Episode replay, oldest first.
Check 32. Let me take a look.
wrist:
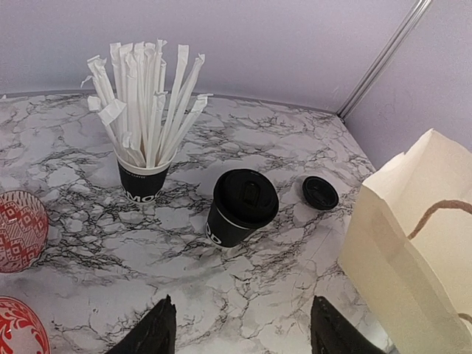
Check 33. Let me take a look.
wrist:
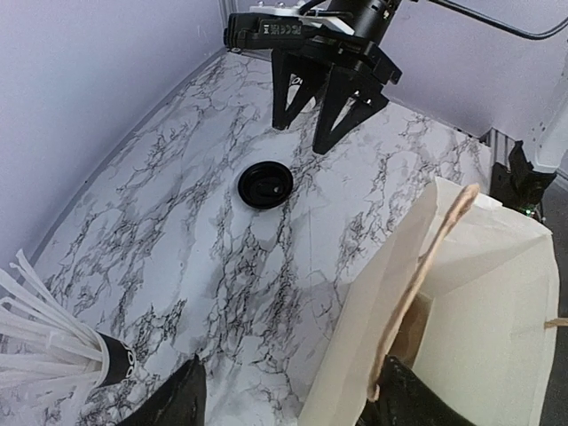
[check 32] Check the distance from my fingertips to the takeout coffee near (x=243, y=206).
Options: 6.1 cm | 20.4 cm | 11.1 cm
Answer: 20.4 cm
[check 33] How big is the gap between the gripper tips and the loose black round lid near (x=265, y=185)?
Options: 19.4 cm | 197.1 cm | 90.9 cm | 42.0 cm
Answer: 42.0 cm
